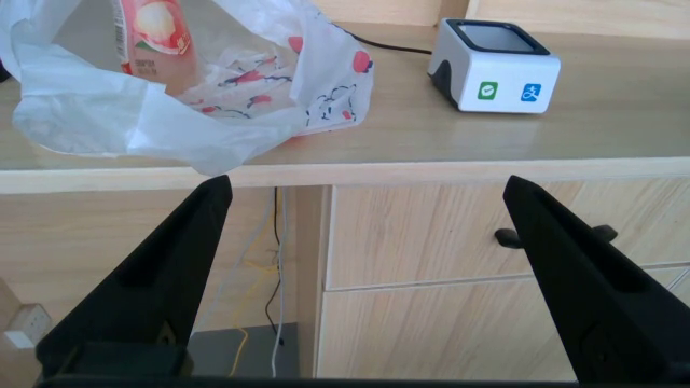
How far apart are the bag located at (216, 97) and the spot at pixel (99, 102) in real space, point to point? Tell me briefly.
About 19.7 cm, straight-line.

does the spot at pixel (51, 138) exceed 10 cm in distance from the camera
Yes

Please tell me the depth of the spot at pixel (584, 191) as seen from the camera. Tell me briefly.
About 38.2 cm.

